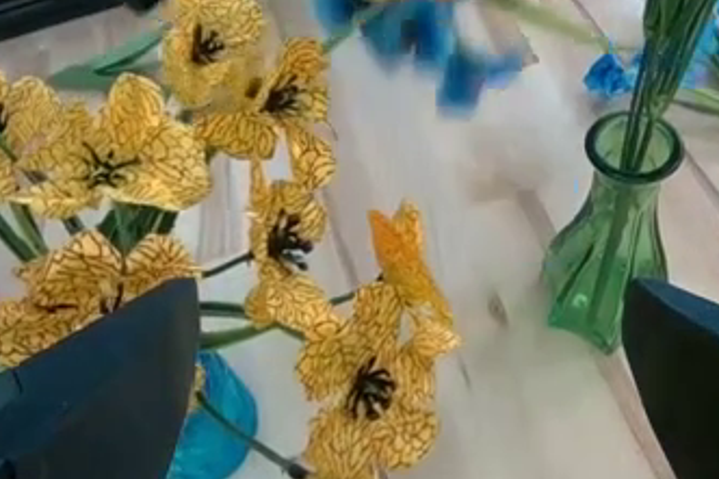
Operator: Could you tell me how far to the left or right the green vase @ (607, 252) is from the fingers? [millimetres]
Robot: right 99 millimetres
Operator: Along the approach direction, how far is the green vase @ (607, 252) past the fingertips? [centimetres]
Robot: 18.7 centimetres
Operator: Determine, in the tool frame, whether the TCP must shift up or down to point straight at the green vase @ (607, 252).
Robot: down
